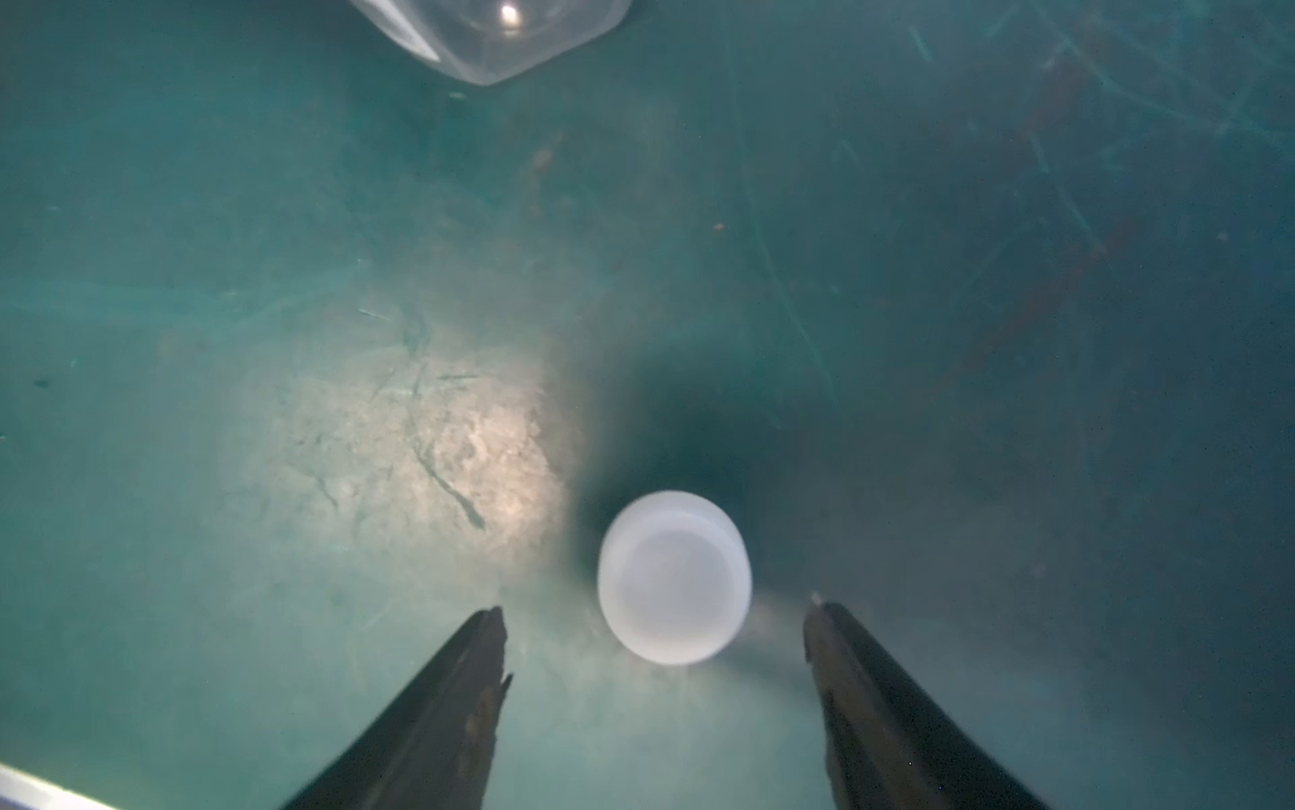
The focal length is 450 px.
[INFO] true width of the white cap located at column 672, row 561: 4.0 centimeters
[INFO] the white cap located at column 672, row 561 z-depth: 11.5 centimeters
